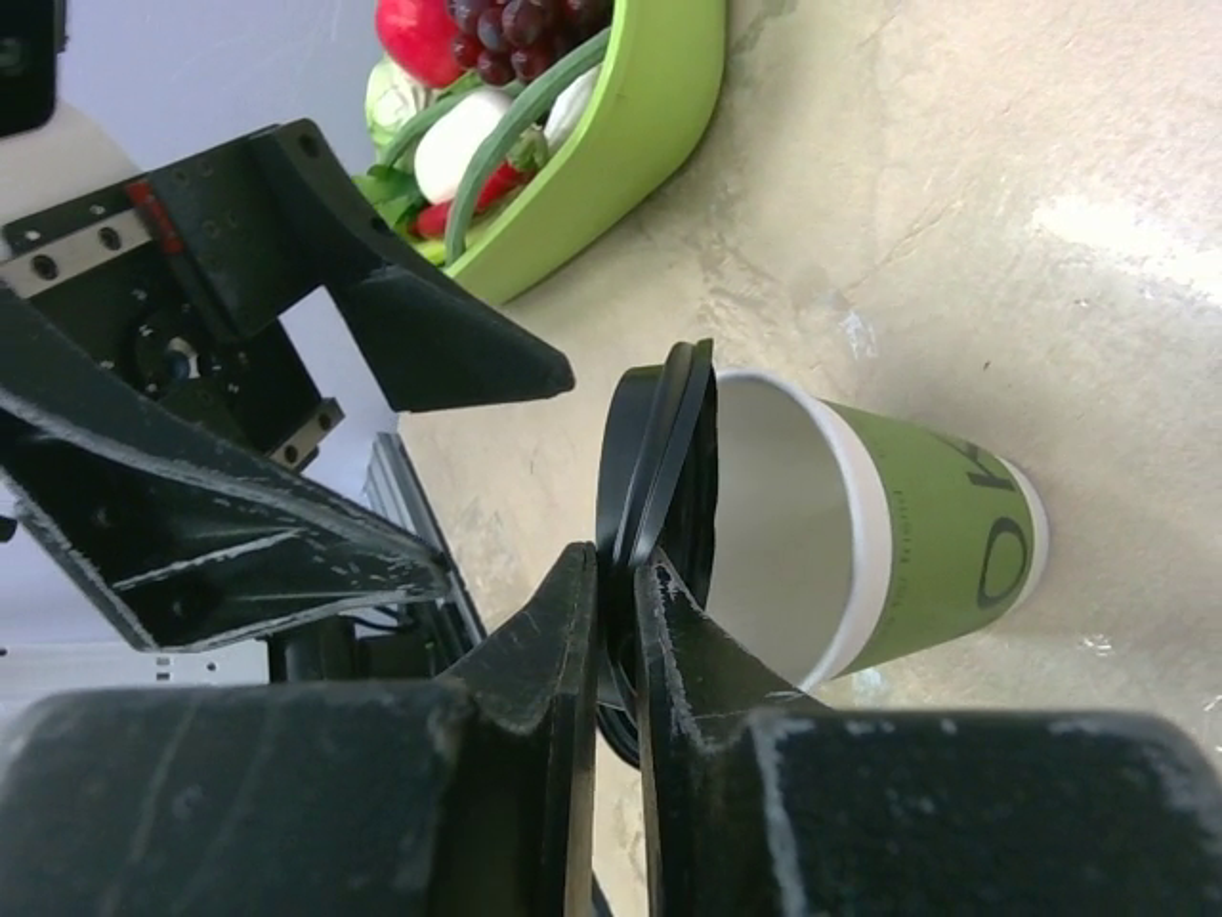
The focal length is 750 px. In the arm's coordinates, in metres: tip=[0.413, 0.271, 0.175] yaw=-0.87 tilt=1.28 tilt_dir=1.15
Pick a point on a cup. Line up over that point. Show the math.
Cup: at (875, 535)
Spot straight below the gripper: (806, 566)
Error right in the image ~ 0.023 m
Error up in the image ~ 0.005 m
Image right, in the arm's axes = (cos(yaw), sin(yaw)) = (cos(-0.87), sin(-0.87)) = (0.645, -0.764)
Image up, in the arm's axes = (-sin(yaw), cos(yaw)) = (0.764, 0.645)
Move = error right * image right + error up * image up = 0.023 * (0.645, -0.764) + 0.005 * (0.764, 0.645) = (0.019, -0.014) m
Goal = tip + move = (0.413, 0.271) + (0.019, -0.014) = (0.432, 0.257) m
Distance to move = sqrt(0.019**2 + (-0.014)**2) = 0.024 m
Lined up before moving (within 0.02 m)? 0.024 >= 0.02, so no
